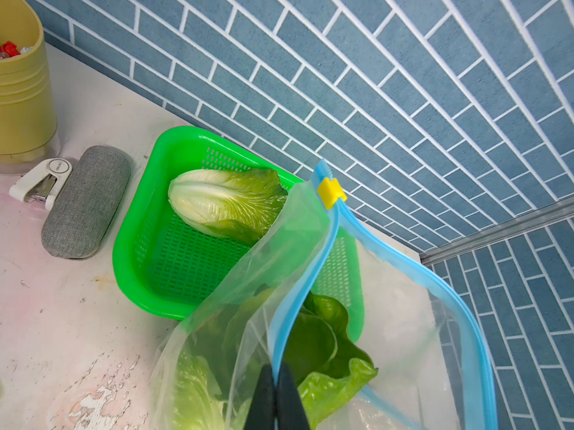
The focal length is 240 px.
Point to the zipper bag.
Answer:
(274, 242)

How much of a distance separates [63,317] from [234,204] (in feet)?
0.771

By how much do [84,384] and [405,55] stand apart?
592mm

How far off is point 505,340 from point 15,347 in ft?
3.071

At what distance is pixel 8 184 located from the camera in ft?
0.923

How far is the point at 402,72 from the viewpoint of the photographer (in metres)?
0.415

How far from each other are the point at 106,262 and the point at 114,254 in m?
0.096

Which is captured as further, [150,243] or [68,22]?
[68,22]

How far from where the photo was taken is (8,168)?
0.274 metres

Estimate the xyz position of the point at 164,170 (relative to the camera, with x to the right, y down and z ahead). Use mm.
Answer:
(-169, -56, 326)

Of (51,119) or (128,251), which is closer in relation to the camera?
(128,251)

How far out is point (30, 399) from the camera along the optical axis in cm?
21.7

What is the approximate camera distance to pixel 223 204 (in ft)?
1.135

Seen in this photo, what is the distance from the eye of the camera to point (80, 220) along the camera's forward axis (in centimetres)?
28.2

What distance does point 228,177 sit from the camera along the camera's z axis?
1.182ft

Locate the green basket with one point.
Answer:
[131,238]

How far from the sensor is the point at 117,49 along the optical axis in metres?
0.411

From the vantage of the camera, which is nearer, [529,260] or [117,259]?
[117,259]

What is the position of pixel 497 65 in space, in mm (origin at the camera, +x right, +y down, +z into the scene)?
(319, -212, 401)
